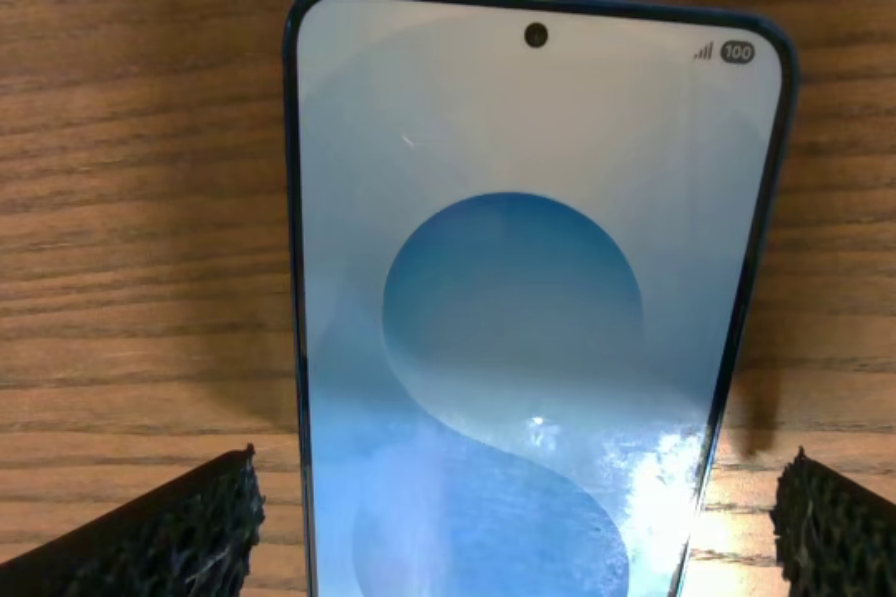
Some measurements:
How far away is the phone at pixel <536, 141> from the hand's fingertips, in cm? Reply in plain English.
The distance separating the phone at pixel <536, 141> from the fingertips is 5.9 centimeters.

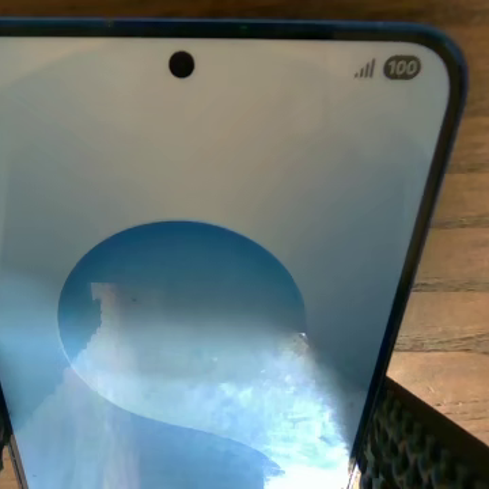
How far away is the phone at pixel <189, 163> from the hand's fingertips, in cm? Reply in plain English.
The distance separating the phone at pixel <189, 163> from the fingertips is 5.5 centimeters.

